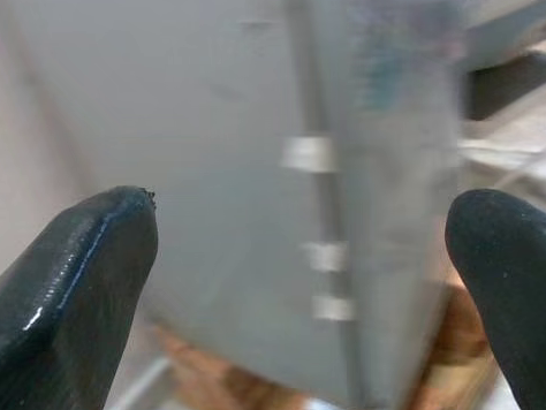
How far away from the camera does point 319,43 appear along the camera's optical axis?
1.139 feet

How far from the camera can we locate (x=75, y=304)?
0.065 m

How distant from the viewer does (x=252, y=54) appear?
1.153ft

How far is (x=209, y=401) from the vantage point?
90.4 cm

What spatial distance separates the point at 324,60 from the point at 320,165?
0.290 ft

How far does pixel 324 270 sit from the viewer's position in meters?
0.473

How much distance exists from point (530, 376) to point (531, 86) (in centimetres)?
108.5

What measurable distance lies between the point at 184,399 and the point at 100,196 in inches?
38.84

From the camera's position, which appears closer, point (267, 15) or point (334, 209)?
point (267, 15)

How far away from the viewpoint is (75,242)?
70mm

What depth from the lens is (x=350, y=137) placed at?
0.399 metres

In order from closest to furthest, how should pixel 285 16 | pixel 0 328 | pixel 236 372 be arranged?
pixel 0 328 → pixel 285 16 → pixel 236 372

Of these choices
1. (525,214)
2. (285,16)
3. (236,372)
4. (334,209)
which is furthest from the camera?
(236,372)

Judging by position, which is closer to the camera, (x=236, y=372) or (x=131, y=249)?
(x=131, y=249)

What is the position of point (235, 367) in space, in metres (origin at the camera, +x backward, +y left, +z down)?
(-0.797, 0.062, 0.273)

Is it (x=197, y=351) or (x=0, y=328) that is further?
(x=197, y=351)

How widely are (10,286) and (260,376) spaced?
0.745 metres

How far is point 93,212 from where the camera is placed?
78mm

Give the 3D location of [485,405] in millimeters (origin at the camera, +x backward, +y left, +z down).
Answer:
(-860, -385, 364)

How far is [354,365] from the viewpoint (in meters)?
0.569

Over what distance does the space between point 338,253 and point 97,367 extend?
39.3 centimetres

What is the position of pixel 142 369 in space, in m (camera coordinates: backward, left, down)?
(-0.943, 0.259, 0.325)
